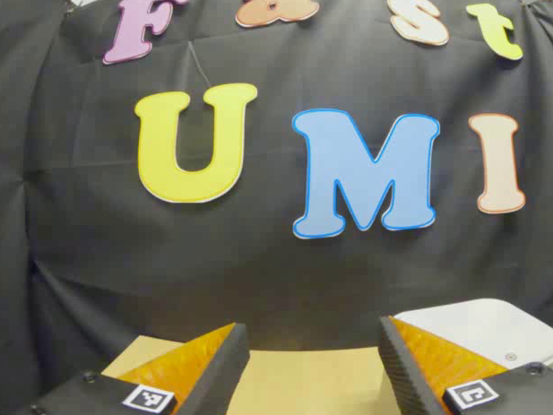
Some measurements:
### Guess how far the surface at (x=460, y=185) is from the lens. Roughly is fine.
50 cm

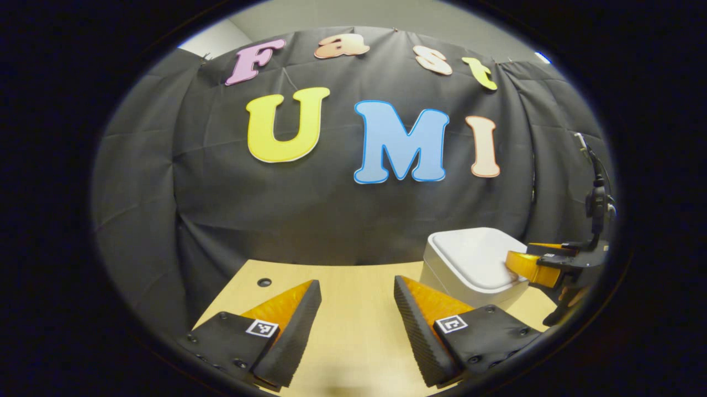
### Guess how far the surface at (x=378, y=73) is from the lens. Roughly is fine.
53 cm

